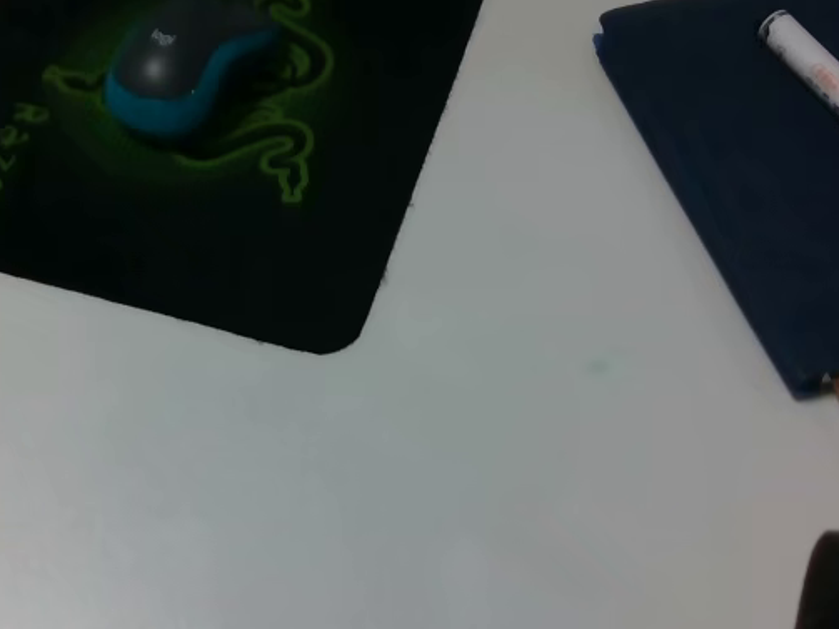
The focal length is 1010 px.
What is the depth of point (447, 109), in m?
0.477
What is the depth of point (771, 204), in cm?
42.4
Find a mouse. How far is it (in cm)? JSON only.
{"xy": [175, 60], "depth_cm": 45.0}
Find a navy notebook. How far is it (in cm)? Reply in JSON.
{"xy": [756, 159], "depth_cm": 43.6}
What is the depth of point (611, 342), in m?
0.406
